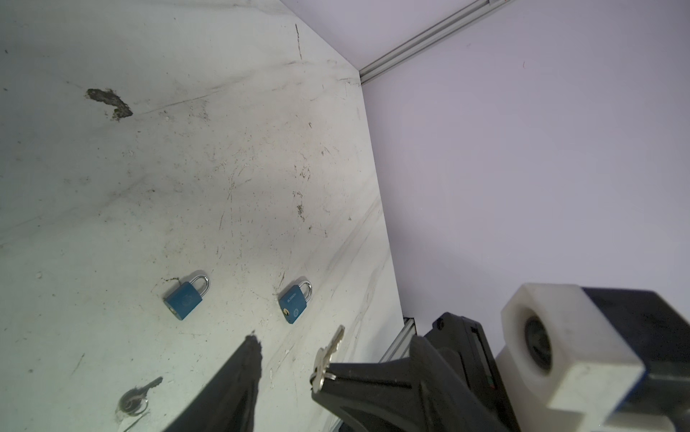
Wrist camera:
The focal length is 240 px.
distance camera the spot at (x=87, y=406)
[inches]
7.2 in
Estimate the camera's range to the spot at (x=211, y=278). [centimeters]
27.2 cm
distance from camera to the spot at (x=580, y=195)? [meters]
0.526 m
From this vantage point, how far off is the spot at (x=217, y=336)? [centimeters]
26.7 cm
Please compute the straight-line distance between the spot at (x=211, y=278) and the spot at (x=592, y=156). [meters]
0.742 m
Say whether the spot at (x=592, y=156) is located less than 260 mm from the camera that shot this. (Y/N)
N
